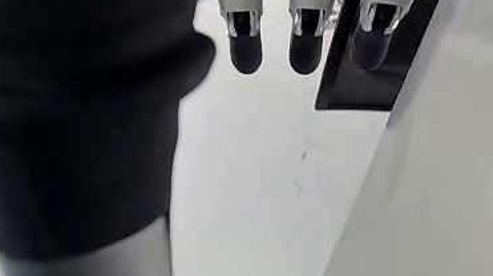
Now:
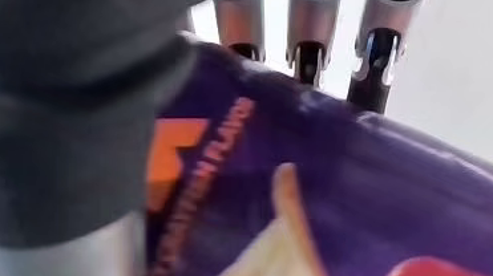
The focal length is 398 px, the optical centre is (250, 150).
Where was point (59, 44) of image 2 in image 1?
on the gripper
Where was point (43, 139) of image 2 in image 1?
on the gripper
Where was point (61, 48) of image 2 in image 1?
on the gripper
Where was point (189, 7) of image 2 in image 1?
on the gripper
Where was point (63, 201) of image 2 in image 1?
on the gripper
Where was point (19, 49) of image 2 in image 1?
on the gripper
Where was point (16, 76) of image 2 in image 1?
on the gripper
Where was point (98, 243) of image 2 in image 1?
on the gripper
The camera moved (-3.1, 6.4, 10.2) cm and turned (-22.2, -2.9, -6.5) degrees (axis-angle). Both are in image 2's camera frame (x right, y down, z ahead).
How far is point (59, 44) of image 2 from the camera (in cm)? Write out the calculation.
In image 1: it moves with the camera, so can't triangulate
Depth by eye ≈ 4.6 cm
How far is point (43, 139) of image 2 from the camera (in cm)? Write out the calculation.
In image 1: it moves with the camera, so can't triangulate
Depth by eye ≈ 5.2 cm
